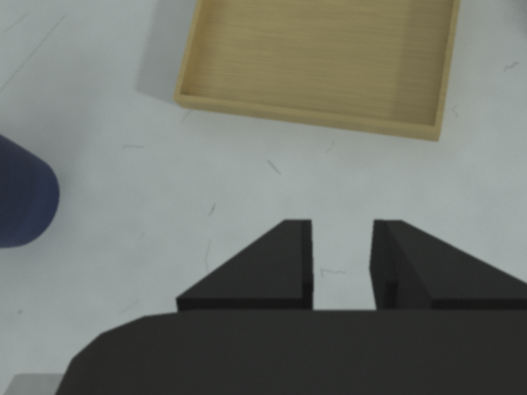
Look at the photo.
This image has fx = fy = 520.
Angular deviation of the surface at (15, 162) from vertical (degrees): 5
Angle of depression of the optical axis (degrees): 72
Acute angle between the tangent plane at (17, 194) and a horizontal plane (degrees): 85
